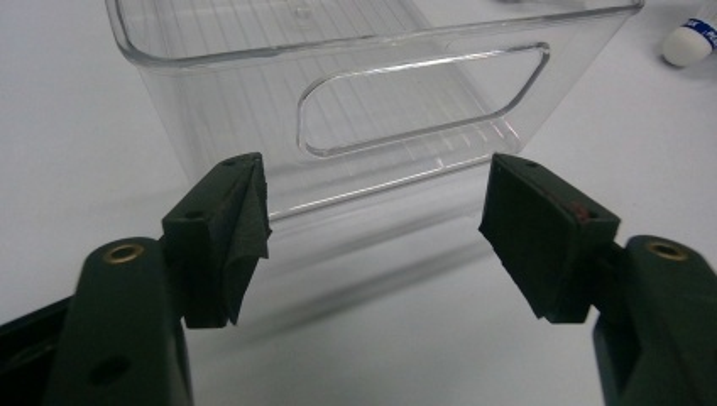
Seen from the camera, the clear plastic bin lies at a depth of 186 millimeters.
